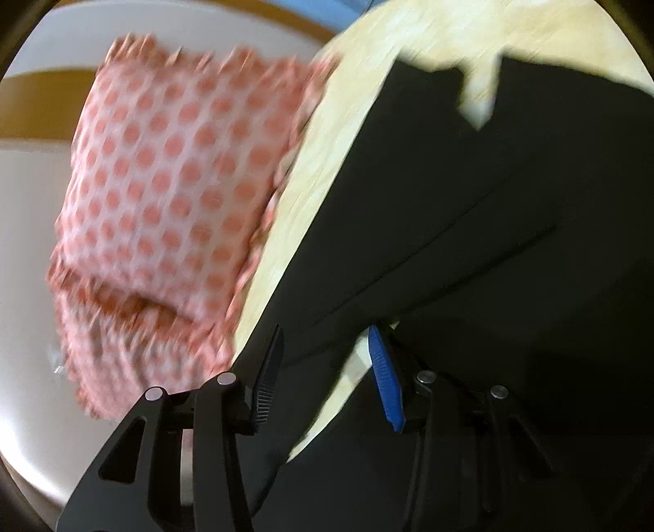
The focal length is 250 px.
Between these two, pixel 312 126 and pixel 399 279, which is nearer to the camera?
pixel 399 279

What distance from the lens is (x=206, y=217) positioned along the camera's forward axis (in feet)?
0.923

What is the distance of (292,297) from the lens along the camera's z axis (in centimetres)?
19.4

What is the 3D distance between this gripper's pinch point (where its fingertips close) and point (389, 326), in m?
0.032

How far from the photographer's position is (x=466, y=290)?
0.294ft

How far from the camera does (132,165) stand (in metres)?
0.230

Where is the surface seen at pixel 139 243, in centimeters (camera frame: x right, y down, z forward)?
(-25.0, -3.2, 26.9)

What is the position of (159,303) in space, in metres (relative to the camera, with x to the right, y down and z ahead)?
(-0.351, 0.075, 0.442)

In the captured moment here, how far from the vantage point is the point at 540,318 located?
6.3cm

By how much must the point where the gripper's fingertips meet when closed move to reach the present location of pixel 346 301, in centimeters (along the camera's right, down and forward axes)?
(1.0, -1.7, 1.6)

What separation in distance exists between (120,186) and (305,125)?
253 mm

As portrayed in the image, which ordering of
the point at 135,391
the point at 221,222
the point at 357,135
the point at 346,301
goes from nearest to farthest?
the point at 346,301 → the point at 357,135 → the point at 221,222 → the point at 135,391

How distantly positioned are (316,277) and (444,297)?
95 mm

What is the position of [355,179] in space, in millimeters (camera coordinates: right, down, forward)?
(19, -58, 159)

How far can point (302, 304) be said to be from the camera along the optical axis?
182 millimetres

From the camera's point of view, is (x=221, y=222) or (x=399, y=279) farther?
(x=221, y=222)

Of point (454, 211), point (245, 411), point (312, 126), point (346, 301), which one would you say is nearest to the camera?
point (245, 411)

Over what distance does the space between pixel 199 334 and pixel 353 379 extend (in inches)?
15.04

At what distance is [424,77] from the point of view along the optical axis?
0.119 meters

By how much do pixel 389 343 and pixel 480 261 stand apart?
49 mm

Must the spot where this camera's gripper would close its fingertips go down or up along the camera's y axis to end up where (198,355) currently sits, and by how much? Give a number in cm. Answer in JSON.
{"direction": "down", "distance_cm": 12.4}

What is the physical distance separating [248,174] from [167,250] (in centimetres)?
14.6

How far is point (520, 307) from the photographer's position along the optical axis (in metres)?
0.070

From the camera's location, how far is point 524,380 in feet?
0.202

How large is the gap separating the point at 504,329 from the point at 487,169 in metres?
0.068

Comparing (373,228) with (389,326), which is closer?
(389,326)

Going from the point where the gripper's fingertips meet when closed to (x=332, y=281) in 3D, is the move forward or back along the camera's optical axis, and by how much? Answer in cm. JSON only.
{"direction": "forward", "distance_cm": 3.1}
